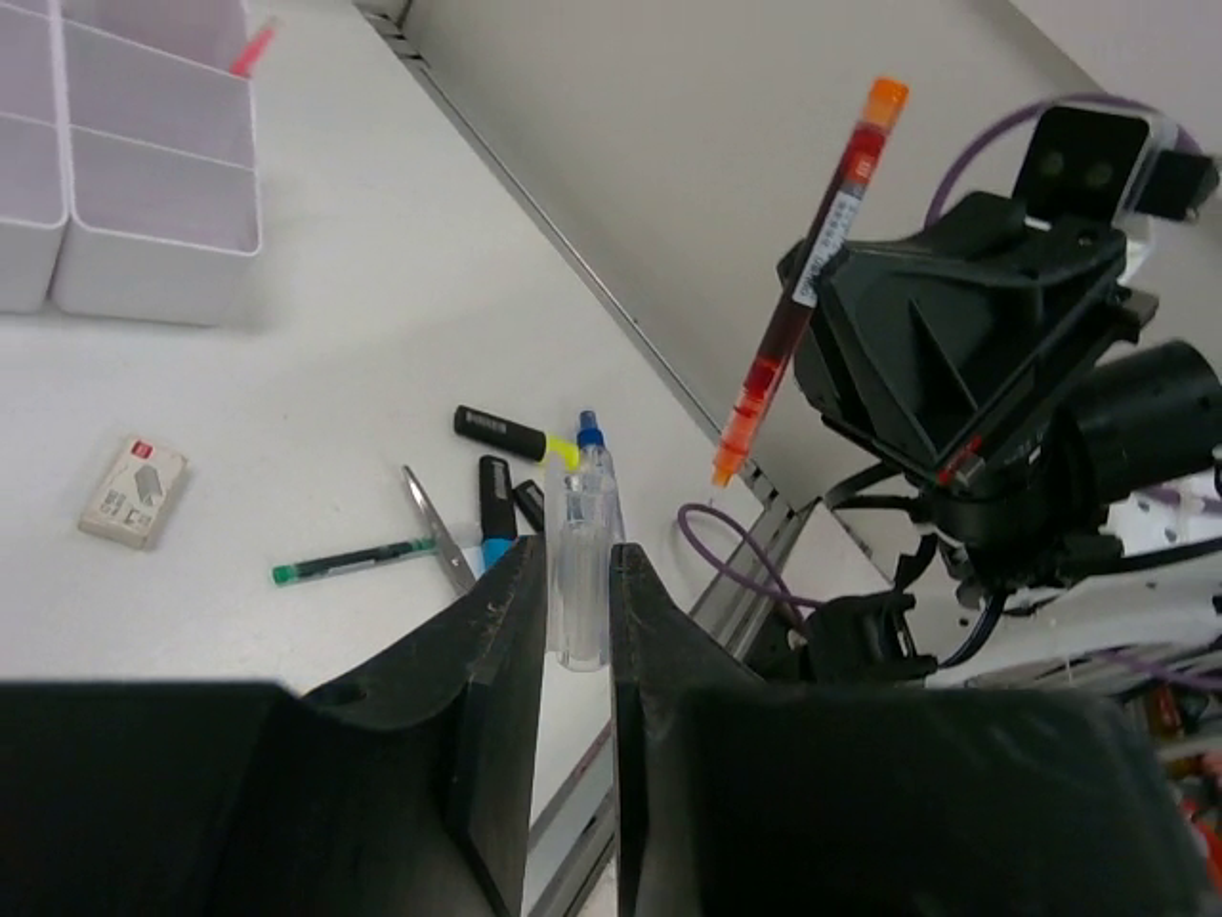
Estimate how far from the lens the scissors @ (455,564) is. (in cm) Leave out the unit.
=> 48
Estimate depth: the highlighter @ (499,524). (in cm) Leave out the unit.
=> 51
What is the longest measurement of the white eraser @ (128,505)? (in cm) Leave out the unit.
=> 5
